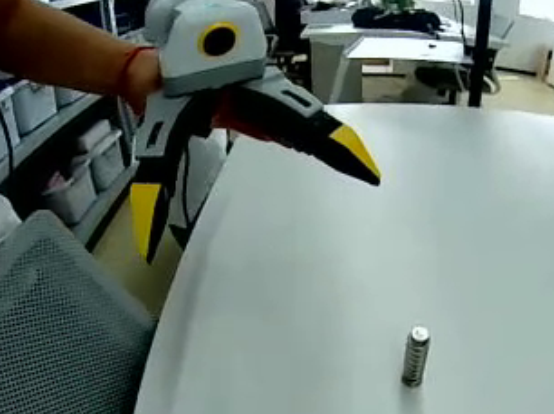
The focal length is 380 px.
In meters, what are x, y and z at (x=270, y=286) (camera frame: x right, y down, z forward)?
(-0.007, 0.076, 0.366)

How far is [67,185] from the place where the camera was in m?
1.634

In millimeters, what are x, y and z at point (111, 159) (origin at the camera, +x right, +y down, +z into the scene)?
(-896, -282, 1937)

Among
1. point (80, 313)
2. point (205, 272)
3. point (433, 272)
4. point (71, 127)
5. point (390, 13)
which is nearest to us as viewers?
point (80, 313)

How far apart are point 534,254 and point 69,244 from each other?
0.468 metres

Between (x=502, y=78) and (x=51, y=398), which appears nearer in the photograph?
(x=51, y=398)

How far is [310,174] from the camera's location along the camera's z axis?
21.31 inches

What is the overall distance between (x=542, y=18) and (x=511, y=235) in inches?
190.62

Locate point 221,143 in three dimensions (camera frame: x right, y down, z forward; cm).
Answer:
(-15.4, -17.4, 104.0)

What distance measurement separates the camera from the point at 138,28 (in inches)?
100.45

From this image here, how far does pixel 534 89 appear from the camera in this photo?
3534 millimetres

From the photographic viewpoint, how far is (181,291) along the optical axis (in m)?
0.378

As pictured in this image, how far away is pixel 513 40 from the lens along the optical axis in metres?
3.761

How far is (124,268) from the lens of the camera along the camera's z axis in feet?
5.382

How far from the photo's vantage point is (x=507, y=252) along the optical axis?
0.360 m

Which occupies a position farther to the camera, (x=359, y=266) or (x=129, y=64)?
(x=359, y=266)

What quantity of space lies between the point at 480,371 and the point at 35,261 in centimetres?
37.7

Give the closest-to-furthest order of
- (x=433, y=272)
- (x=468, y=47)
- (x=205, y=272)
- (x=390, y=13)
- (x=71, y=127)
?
(x=433, y=272), (x=205, y=272), (x=468, y=47), (x=71, y=127), (x=390, y=13)

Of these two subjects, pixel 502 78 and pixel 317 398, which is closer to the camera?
pixel 317 398

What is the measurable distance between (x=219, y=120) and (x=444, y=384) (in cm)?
27.9

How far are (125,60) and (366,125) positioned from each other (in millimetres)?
471

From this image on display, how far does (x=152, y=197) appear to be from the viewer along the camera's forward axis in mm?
225

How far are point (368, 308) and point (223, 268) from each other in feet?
0.517
